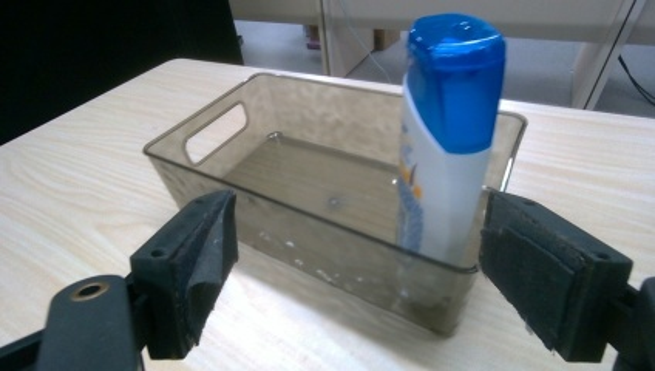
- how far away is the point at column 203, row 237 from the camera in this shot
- 7.7 cm
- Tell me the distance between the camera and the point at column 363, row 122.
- 33.8 cm
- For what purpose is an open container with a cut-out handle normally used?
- Storing and carrying small items
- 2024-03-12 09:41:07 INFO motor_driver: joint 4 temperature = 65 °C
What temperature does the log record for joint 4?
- The log records a temperature of 65 °C for joint 4.
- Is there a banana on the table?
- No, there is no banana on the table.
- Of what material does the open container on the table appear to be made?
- It appears to be made of translucent plastic.
